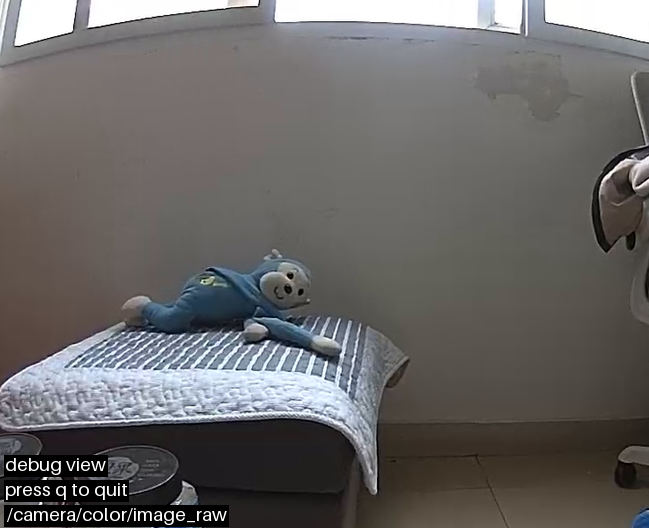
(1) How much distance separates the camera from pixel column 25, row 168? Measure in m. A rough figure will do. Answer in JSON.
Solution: {"answer_m": 1.3}
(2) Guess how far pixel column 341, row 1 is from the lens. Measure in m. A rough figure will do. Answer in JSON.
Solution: {"answer_m": 1.3}
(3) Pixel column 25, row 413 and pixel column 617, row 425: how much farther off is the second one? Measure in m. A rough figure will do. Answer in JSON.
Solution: {"answer_m": 0.5}
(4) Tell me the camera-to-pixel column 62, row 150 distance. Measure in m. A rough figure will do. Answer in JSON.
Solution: {"answer_m": 1.3}
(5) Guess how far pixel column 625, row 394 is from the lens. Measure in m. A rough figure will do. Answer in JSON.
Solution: {"answer_m": 1.3}
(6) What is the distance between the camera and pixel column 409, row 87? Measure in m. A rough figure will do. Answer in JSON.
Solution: {"answer_m": 1.2}
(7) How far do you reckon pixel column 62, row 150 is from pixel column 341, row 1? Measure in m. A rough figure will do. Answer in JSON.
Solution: {"answer_m": 0.8}
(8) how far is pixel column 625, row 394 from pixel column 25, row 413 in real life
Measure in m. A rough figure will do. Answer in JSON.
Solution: {"answer_m": 1.4}
